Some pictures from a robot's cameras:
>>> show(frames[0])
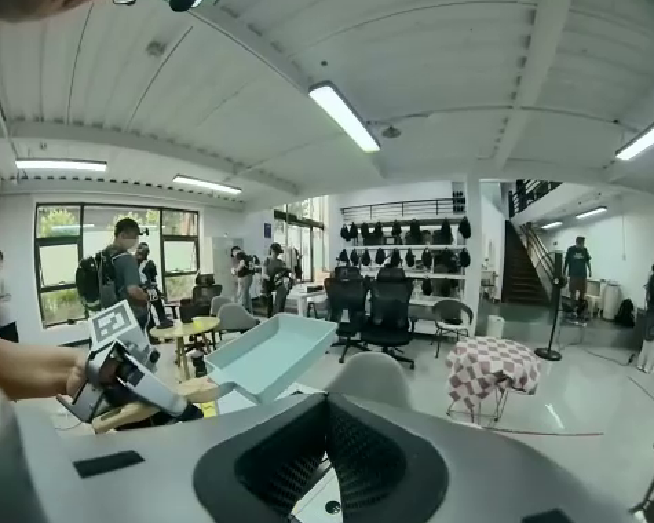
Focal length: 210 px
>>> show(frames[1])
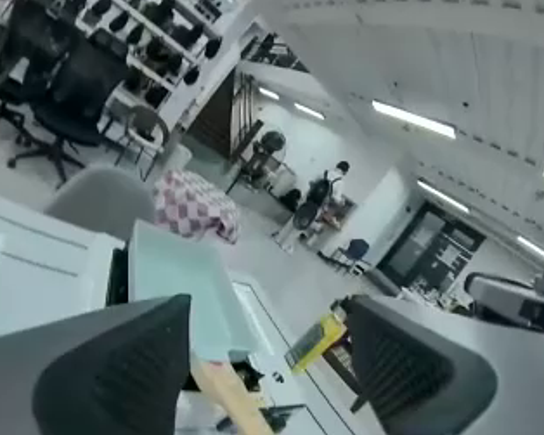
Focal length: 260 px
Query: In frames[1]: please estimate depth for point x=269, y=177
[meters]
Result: Estimated at 5.44 metres.
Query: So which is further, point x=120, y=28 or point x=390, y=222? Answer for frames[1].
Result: Point x=390, y=222, I'd say.
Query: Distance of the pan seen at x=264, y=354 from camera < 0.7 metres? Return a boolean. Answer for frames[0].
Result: True
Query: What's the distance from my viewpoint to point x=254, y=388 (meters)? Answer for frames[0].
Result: Somewhere near 0.28 metres.
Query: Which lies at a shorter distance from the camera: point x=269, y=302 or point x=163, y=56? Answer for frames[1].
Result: It's point x=269, y=302.
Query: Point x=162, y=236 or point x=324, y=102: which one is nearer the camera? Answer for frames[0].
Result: Point x=324, y=102.
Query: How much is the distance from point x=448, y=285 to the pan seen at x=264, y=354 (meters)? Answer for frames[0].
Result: Somewhere around 2.98 metres.
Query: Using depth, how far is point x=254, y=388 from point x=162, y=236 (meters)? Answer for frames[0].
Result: That's roughly 5.20 metres.
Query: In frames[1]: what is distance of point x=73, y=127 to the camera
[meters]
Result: I'd estimate 1.52 metres.
